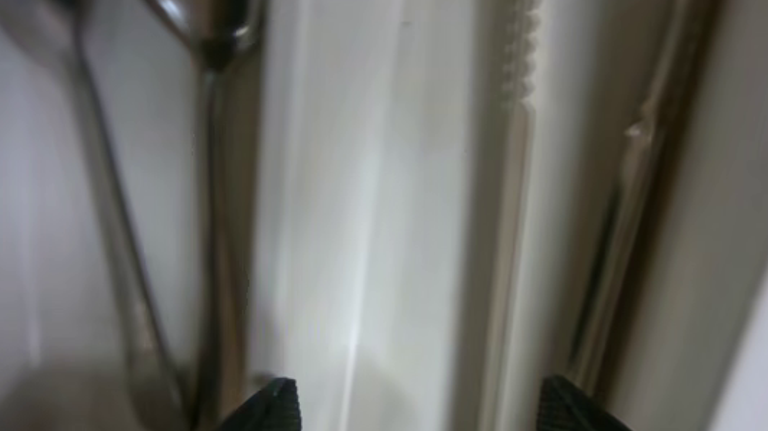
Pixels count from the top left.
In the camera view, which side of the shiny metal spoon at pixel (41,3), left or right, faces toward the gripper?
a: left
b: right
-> b
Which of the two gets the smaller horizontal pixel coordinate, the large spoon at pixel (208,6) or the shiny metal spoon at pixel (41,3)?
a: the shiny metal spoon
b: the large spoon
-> a
